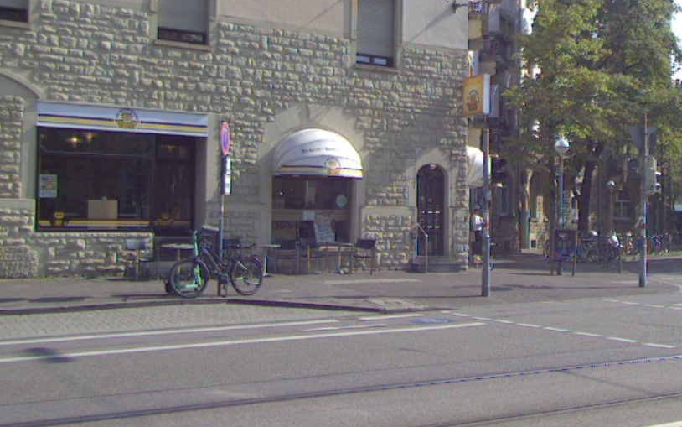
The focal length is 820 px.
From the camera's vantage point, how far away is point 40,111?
1802 centimetres

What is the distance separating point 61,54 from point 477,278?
9.89 m

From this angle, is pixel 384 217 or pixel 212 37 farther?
pixel 384 217

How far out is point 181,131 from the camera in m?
20.0

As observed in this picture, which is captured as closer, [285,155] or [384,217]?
[285,155]

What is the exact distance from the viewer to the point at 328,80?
20.9 meters

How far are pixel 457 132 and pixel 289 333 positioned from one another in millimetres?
12686

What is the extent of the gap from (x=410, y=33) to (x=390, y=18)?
2.12 ft

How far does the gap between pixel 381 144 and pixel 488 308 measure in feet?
27.0

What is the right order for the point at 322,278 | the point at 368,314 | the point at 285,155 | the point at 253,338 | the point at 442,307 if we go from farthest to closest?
the point at 285,155 > the point at 322,278 > the point at 442,307 > the point at 368,314 > the point at 253,338

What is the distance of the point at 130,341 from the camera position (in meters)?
10.7

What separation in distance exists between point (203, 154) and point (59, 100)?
127 inches

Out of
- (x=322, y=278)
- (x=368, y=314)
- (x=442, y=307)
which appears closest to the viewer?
(x=368, y=314)

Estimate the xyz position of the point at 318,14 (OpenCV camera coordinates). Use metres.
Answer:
(-0.52, -4.80, 20.81)

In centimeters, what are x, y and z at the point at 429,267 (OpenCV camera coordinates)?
(231, 132, 2122)

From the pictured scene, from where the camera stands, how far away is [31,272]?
17.9m

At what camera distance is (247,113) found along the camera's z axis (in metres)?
20.0

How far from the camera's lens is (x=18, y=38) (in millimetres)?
17870

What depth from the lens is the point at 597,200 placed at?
48477 millimetres

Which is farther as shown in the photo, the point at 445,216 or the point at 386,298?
the point at 445,216

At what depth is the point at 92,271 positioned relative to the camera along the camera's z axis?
60.2ft

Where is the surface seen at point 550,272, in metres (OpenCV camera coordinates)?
(5.60, 1.50, 21.48)

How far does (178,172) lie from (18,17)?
303 inches
